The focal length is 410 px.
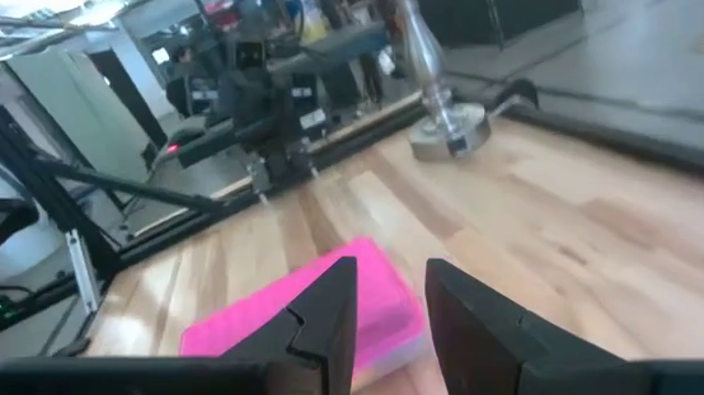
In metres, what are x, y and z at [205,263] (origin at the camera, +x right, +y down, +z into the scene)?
(-0.230, 0.104, 0.648)

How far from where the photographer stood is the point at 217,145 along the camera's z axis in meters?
1.228

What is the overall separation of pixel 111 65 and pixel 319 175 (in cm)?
459.9

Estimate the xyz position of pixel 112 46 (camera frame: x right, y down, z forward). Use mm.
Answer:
(-2495, -1574, 4302)

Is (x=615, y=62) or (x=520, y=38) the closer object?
(x=615, y=62)

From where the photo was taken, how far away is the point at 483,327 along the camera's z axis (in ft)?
0.228

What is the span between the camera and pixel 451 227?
1.555 feet

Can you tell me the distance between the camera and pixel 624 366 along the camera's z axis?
40 mm

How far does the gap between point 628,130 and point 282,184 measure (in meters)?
0.544

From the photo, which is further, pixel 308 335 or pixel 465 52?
pixel 465 52

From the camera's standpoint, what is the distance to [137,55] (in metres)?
4.372

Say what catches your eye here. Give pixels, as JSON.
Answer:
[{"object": "box", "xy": [250, 320]}]

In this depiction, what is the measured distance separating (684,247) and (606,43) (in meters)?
3.652

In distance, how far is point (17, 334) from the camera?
0.707m

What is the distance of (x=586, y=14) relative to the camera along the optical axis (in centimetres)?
407.1

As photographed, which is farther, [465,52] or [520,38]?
[465,52]

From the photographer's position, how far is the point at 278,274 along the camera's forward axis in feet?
1.754

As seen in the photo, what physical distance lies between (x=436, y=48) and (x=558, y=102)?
8.470 feet
